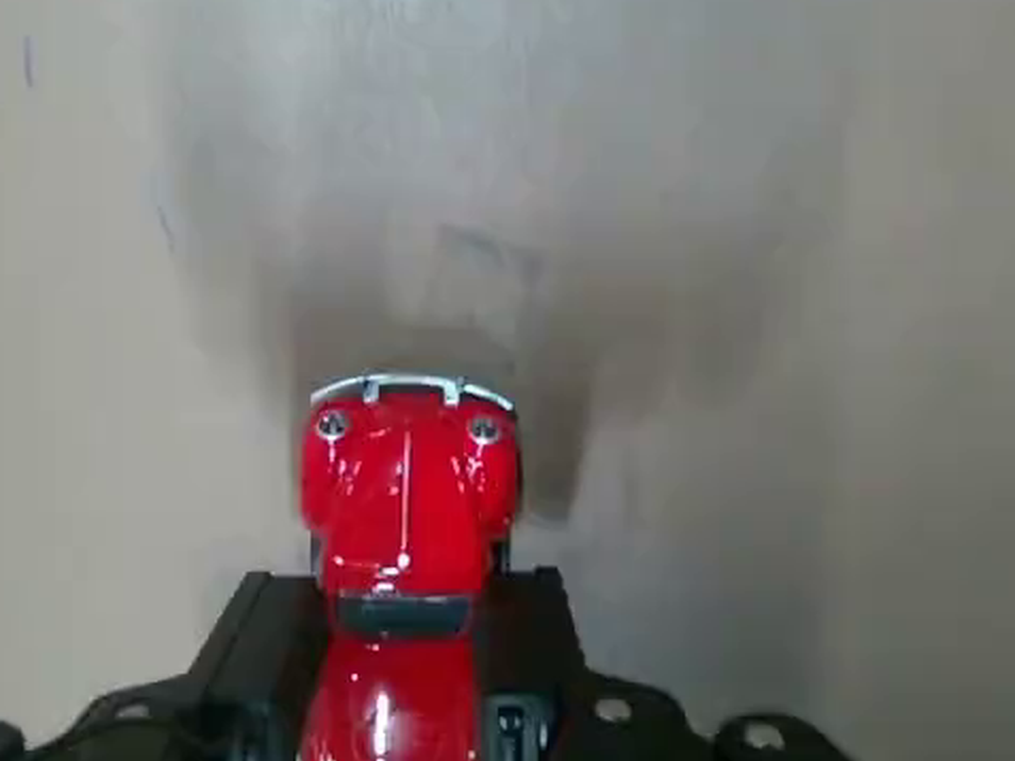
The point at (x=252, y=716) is 90 millimetres above the table.
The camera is 180 millimetres above the table.
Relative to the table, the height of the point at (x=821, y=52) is 0 millimetres.
